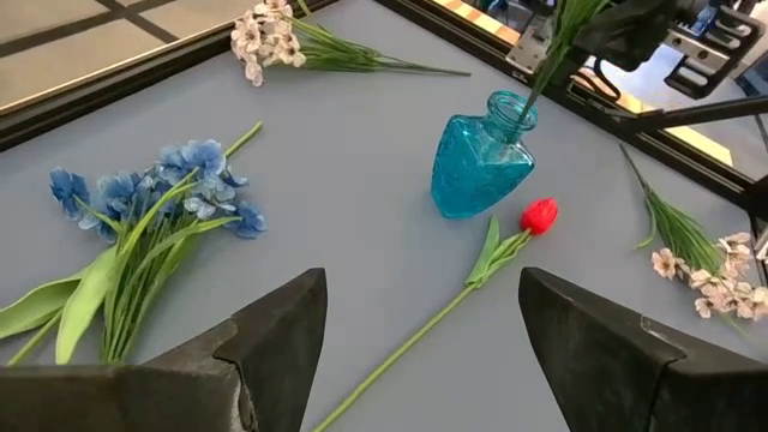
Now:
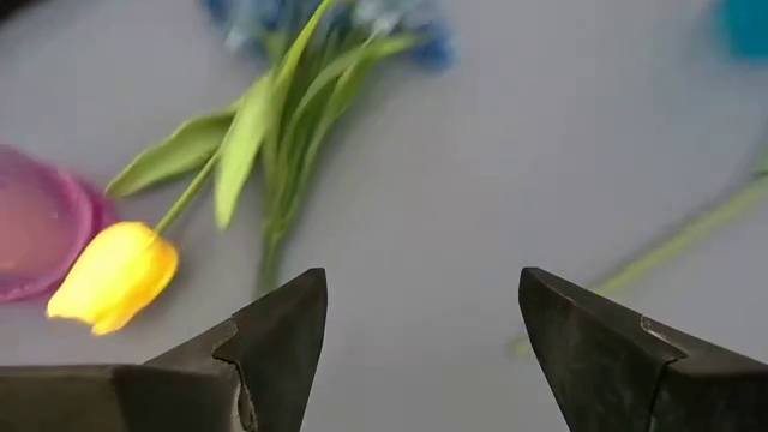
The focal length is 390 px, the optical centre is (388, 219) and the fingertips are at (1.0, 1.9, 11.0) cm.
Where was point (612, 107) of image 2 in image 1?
[370, 253]
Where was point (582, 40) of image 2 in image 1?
[348, 214]
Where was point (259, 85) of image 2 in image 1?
[106, 254]
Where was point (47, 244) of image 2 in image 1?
out of view
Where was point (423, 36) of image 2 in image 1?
[236, 217]
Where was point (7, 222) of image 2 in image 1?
out of view
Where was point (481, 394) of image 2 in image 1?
out of view
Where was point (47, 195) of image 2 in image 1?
out of view
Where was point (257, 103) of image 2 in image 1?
[103, 267]
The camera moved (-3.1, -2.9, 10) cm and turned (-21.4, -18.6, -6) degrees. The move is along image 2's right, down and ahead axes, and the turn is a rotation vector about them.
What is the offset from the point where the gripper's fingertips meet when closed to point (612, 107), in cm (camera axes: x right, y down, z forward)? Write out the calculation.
Match in image 1: (370, 253)
Lens distortion: small
With the camera's turn undone = (370, 253) rotated by (21.4, 18.6, 6) degrees = (507, 106)
Parallax in x = 507 − 612 = -105 px
Pixels from centre = 507 − 388 = 119 px
Depth = (focal length × move right − pixels from centre × move ahead) ÷ parallax = (390 × (-3.1) − 119 × 10) ÷ (-105) = (-1209 − 1190) ÷ (-105) = -2399 ÷ (-105) = 22.8 cm
Right of the camera ≈ 13.2 cm
Down from the camera ≈ -6.7 cm
From the fingertips = (right, down, depth) − fingertips = (13.2, -6.7, 22.8) − (1.0, 1.9, 11.0) = (12.2, -8.6, 11.8) cm
Between the fingers? no
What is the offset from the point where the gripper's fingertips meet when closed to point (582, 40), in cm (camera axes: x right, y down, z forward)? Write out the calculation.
Match in image 1: (348, 214)
Lens distortion: small
With the camera's turn undone = (348, 214) rotated by (21.4, 18.6, 6) degrees = (489, 60)
Parallax in x = 489 − 582 = -93 px
Pixels from centre = 489 − 388 = 101 px
Depth = (focal length × move right − pixels from centre × move ahead) ÷ parallax = (390 × (-3.1) − 101 × 10) ÷ (-93) = (-1209 − 1010) ÷ (-93) = -2219 ÷ (-93) = 23.9 cm
Right of the camera ≈ 12.1 cm
Down from the camera ≈ -11.1 cm
From the fingertips = (right, down, depth) − fingertips = (12.1, -11.1, 23.9) − (1.0, 1.9, 11.0) = (11.1, -13.0, 12.9) cm
Between the fingers? no
